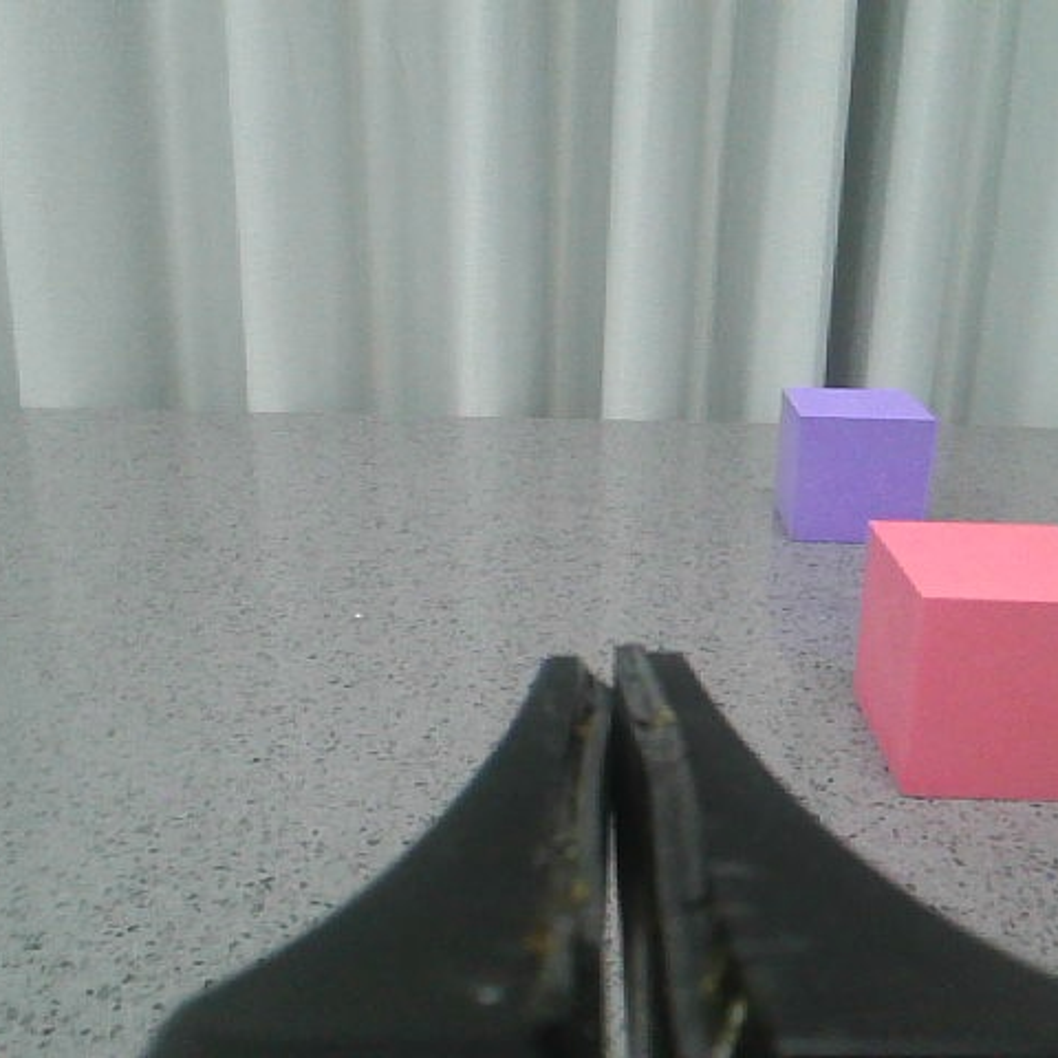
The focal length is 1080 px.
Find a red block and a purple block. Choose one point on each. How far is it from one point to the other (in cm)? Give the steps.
Red block: pixel (999, 633), depth ≈ 28.4 cm
Purple block: pixel (854, 446), depth ≈ 47.9 cm
Gap in the image plane ≈ 5.6 cm
Depth gap = 47.9 - 28.4 = 19.5 cm
Straight-line distance = √(gap in the image plane² + depth gap²) = √(5.6² + 19.5²) = 20.3 cm
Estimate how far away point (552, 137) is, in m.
0.681
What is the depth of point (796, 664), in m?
0.374
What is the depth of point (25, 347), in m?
0.669
